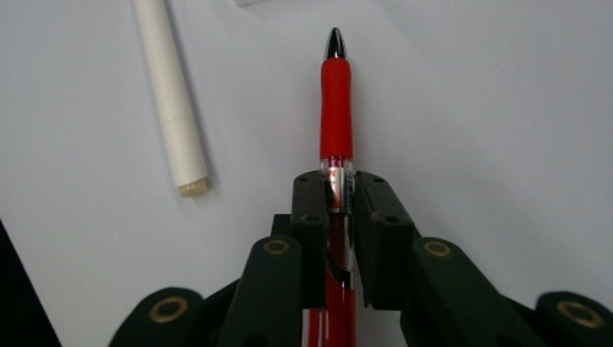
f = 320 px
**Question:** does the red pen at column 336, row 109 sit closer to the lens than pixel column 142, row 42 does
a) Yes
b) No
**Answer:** a) Yes

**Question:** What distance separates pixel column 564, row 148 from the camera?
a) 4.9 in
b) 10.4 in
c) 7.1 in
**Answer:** a) 4.9 in

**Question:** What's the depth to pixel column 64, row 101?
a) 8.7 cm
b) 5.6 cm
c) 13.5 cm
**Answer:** c) 13.5 cm

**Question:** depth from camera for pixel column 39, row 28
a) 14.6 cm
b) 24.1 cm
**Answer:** a) 14.6 cm

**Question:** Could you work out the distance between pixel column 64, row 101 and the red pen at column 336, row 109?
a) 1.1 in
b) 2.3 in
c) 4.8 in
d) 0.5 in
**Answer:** c) 4.8 in

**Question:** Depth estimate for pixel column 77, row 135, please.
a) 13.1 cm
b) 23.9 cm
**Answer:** a) 13.1 cm

